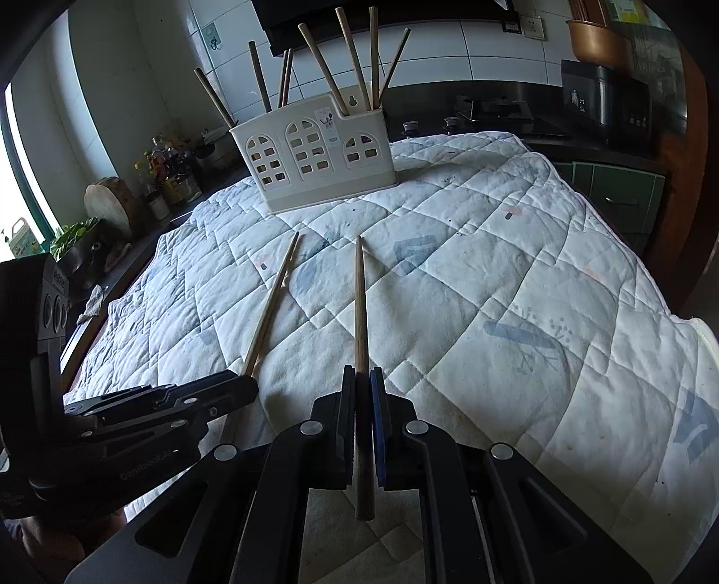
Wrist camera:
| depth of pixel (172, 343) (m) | 0.239 |
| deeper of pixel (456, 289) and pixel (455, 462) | pixel (456, 289) |
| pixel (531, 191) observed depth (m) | 0.261 |
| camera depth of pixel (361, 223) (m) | 0.292 |
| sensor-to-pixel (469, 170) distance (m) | 0.329 |
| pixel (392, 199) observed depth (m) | 0.314 |
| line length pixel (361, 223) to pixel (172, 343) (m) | 0.241 |
